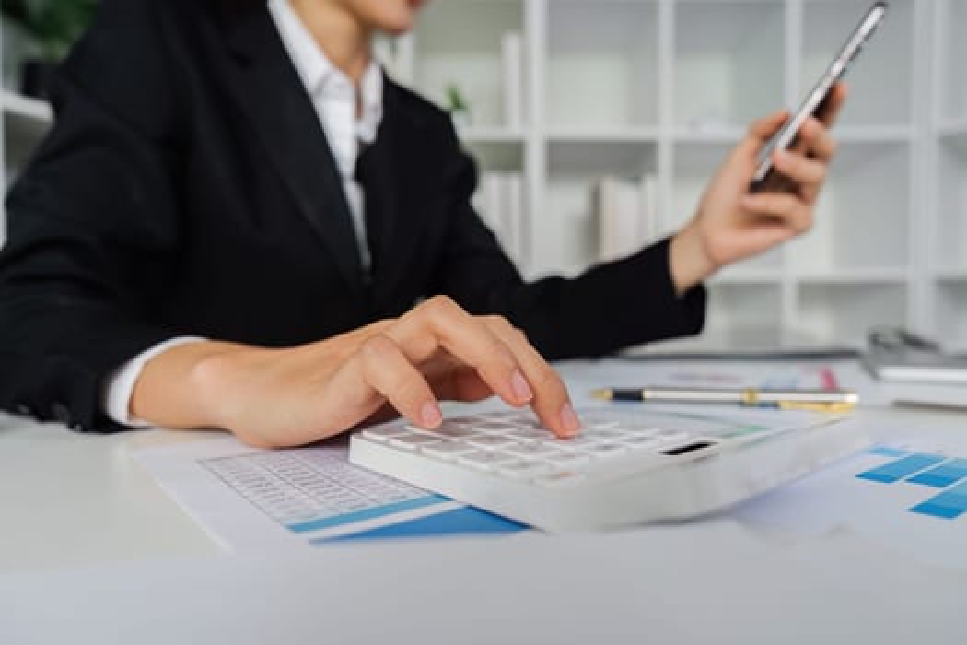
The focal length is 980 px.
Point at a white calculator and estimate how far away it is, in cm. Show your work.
Pixel: (605, 463)
Edges: (354, 463), (866, 441)
Size in the image = sqrt((866 - 354)^2 + (463 - 441)^2) = 512 px
True size ≈ 20.1 cm
Depth = focal length * true size / size in the image = 980 * 20.1 / 512 = 38.5 cm
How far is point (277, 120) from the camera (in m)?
0.804
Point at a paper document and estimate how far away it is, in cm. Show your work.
Pixel: (301, 496)
Edges: (135, 456), (522, 529)
Size in the image = sqrt((522 - 135)^2 + (529 - 456)^2) = 394 px
True size ≈ 15.6 cm
Depth = focal length * true size / size in the image = 980 * 15.6 / 394 = 38.8 cm
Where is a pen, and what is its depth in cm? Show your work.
Pixel: (737, 397)
Edges: (592, 393), (859, 400)
Size in the image = sqrt((859 - 592)^2 + (400 - 393)^2) = 267 px
True size ≈ 15.9 cm
Depth = focal length * true size / size in the image = 980 * 15.9 / 267 = 58.4 cm
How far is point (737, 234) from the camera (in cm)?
73.5
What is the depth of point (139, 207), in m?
0.699
